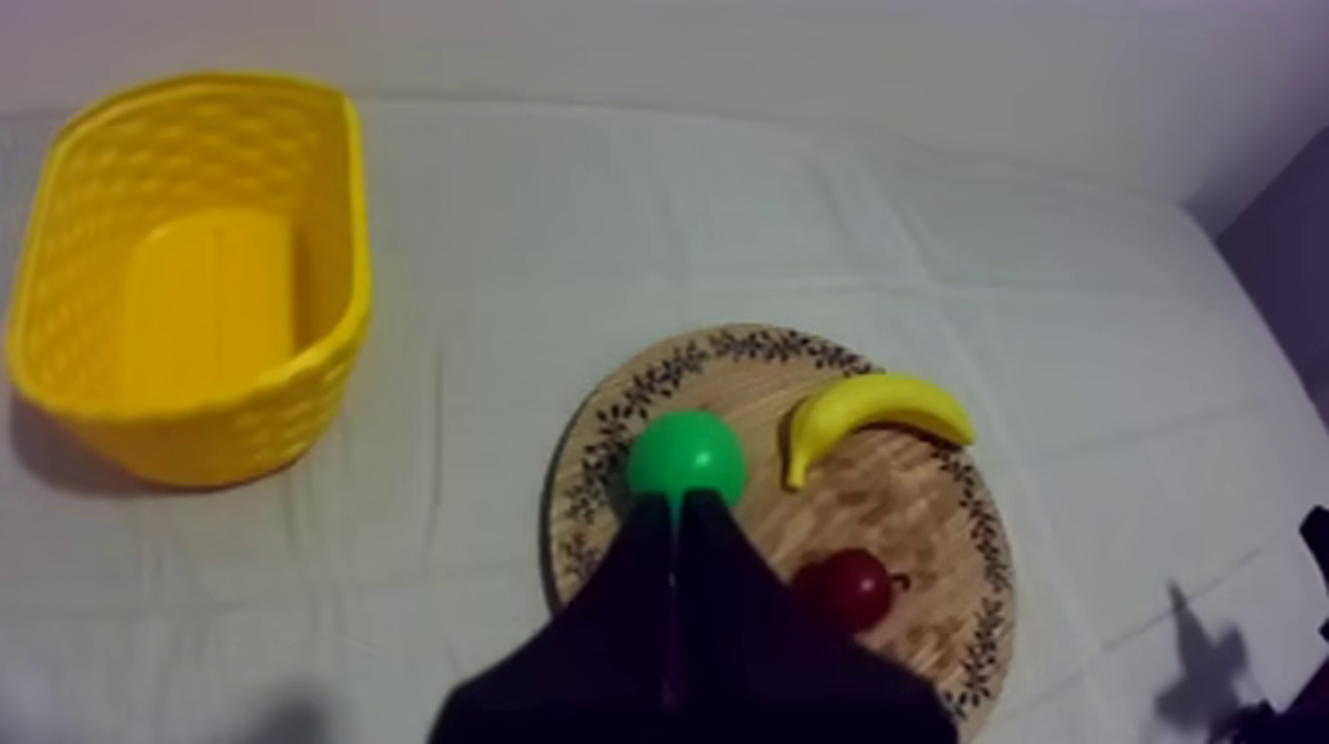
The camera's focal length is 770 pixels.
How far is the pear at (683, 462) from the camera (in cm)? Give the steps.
Actual size ≈ 6.7 cm
Endpoints: (626, 479), (741, 447)
Size in pixels = √((741 - 626)² + (479 - 447)²) = 119 px
Distance from the camera = focal length × actual size / size in pixels = 770 × 6.7 / 119 = 43.4 cm
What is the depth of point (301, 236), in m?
0.460
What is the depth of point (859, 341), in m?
0.602
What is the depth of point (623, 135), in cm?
67.7
